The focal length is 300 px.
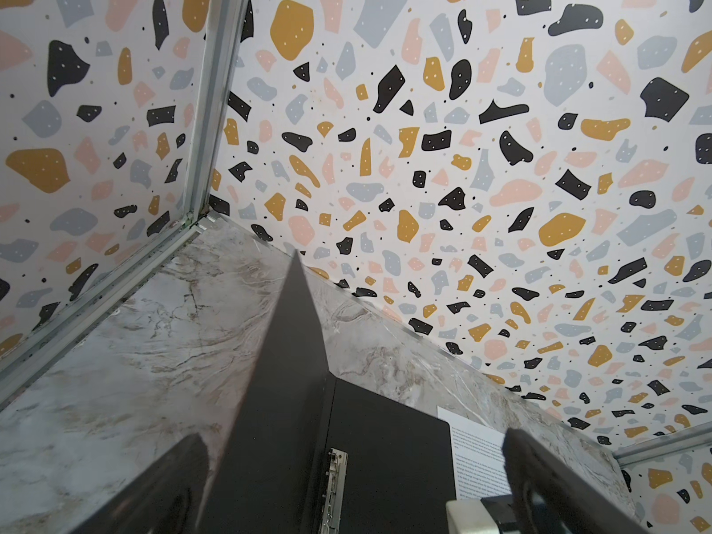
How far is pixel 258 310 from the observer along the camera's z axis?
0.502 metres

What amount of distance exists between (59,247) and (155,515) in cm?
42.8

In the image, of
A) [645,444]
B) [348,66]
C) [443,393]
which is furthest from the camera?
[645,444]

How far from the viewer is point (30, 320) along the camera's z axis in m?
0.364

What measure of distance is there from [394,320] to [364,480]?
33.3 centimetres

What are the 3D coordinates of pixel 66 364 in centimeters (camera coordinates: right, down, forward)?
(-33.0, 10.3, 33.6)

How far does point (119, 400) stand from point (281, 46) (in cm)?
47.5

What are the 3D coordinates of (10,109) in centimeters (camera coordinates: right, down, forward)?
(-28.4, -12.1, 25.2)

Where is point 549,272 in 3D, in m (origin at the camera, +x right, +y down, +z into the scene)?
(0.357, 0.010, 0.549)

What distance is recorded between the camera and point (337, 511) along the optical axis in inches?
14.49

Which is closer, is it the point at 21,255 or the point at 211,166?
the point at 21,255

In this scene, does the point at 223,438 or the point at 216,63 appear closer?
the point at 223,438

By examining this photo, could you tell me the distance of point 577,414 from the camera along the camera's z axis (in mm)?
740

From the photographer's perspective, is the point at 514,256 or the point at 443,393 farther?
the point at 443,393

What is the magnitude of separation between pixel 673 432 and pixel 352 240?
0.891 meters

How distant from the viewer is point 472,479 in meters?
0.500

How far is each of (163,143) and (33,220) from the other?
0.186 m

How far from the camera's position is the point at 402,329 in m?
0.657

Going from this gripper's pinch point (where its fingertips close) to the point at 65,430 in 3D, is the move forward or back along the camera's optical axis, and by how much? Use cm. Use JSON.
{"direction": "forward", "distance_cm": 21.0}

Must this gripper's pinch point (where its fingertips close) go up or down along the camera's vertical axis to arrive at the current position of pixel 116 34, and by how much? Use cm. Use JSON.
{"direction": "up", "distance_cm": 27.0}

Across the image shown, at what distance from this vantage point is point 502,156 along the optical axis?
1.506 feet

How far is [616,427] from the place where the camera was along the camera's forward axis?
0.734 meters

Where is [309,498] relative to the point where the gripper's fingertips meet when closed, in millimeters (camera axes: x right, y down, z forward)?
(-57, 216, 270)

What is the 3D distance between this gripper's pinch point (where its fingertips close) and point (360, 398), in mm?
422

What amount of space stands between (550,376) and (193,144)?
867 mm

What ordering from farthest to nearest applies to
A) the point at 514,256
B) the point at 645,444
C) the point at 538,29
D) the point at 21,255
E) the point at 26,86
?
1. the point at 645,444
2. the point at 514,256
3. the point at 538,29
4. the point at 21,255
5. the point at 26,86

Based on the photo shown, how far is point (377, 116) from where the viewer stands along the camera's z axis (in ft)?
1.519
